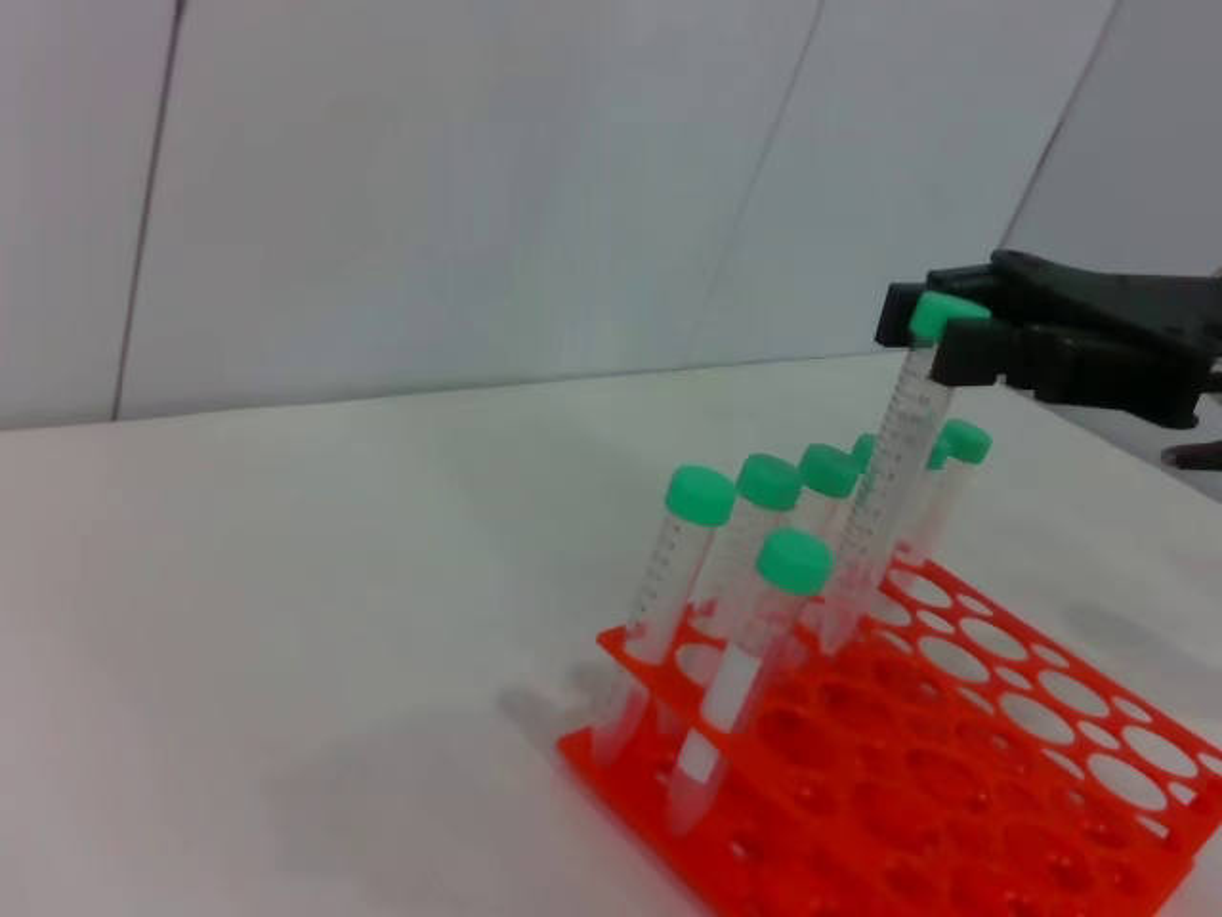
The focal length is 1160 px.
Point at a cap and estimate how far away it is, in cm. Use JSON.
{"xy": [795, 562], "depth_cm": 33.1}
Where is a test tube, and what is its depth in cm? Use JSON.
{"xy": [701, 491], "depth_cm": 34.9}
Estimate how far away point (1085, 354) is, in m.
0.35
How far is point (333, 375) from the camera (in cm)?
58.6
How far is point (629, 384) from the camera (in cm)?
74.0
